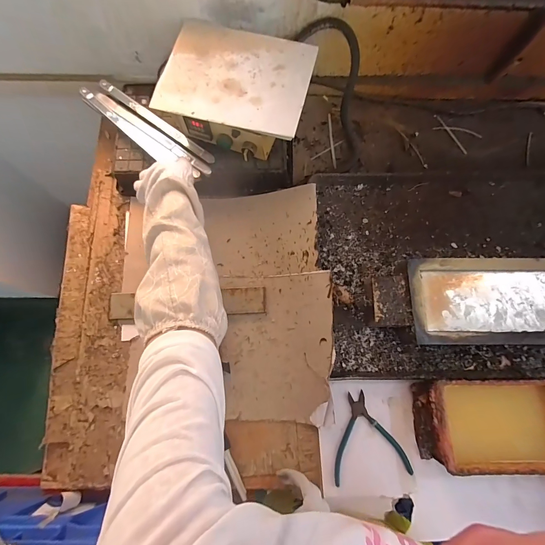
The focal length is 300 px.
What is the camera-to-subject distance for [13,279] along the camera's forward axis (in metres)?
1.079

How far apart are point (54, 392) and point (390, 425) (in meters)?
0.601

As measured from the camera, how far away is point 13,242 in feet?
3.512

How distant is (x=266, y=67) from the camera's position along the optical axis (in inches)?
21.09

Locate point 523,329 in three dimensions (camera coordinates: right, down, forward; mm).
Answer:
(400, 91, 480)

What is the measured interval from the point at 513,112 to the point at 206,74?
2.264 ft

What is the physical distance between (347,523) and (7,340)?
1573 mm

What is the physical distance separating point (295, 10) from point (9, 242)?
3.771 feet

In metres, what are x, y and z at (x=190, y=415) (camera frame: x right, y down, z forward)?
(-0.061, 0.106, 0.224)

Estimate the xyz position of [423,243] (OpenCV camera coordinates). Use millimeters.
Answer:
(299, -57, 598)

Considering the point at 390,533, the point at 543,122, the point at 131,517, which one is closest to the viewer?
the point at 131,517

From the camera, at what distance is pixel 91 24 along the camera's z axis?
572 mm

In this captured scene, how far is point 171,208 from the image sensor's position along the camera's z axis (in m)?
0.422

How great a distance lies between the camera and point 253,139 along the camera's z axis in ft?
1.802

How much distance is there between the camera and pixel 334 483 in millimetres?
492

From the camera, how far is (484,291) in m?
0.497

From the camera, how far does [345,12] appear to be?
55.2 cm

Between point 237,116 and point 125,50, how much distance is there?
0.330 meters

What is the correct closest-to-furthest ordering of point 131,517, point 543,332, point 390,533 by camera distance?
1. point 131,517
2. point 390,533
3. point 543,332

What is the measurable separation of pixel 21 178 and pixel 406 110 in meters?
1.215

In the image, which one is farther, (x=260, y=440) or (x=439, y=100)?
(x=439, y=100)

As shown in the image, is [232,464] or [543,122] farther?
[543,122]

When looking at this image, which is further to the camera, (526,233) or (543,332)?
(526,233)
